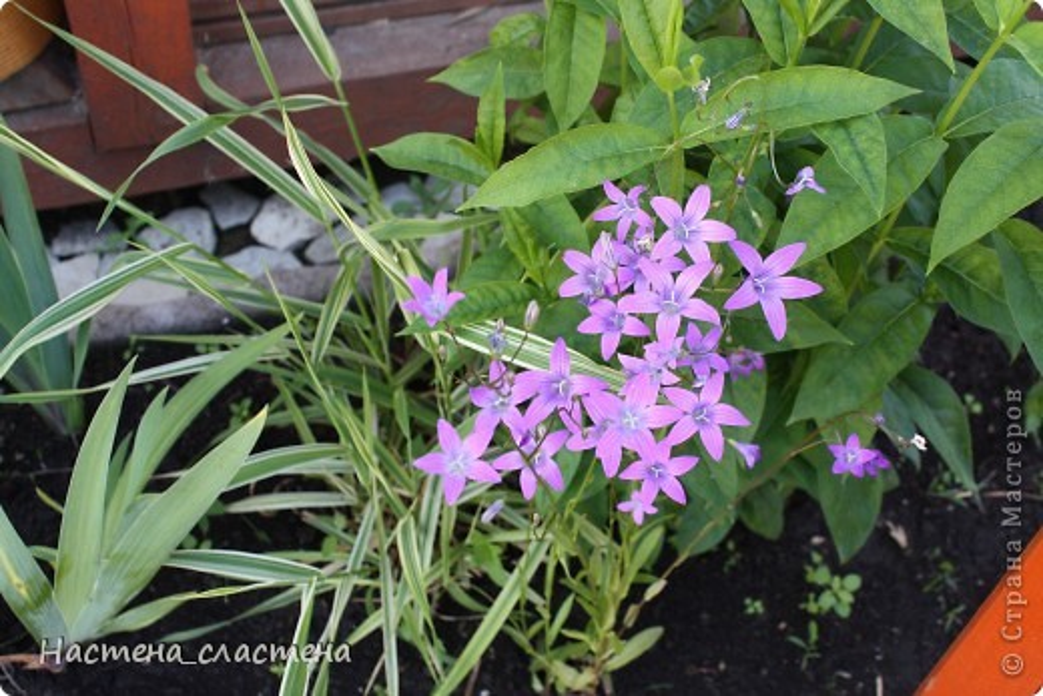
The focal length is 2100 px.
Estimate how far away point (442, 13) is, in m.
1.179
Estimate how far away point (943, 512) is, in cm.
111.6
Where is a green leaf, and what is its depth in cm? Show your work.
Pixel: (87, 506)
Edges: (65, 614), (127, 366)
Apparent span = √((127 - 65)² + (614 - 366)²) = 256 px
Physical span ≈ 10.8 cm
Distance = focal length · physical span / apparent span = 2100 · 10.8 / 256 = 88.6 cm
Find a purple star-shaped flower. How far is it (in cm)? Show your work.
Pixel: (771, 283)
Edges: (743, 241), (781, 339)
Apparent span = √((781 - 743)² + (339 - 241)²) = 105 px
Physical span ≈ 3.9 cm
Distance = focal length · physical span / apparent span = 2100 · 3.9 / 105 = 78.0 cm
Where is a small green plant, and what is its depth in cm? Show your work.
Pixel: (829, 588)
Edges: (811, 554), (849, 616)
Apparent span = √((849 - 811)² + (616 - 554)²) = 73 px
Physical span ≈ 3.7 cm
Distance = focal length · physical span / apparent span = 2100 · 3.7 / 73 = 106.4 cm
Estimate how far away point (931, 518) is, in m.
1.114
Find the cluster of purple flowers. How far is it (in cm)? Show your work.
Pixel: (652, 372)
Edges: (444, 488), (801, 243)
Apparent span = √((801 - 444)² + (488 - 243)²) = 433 px
Physical span ≈ 16.2 cm
Distance = focal length · physical span / apparent span = 2100 · 16.2 / 433 = 78.6 cm
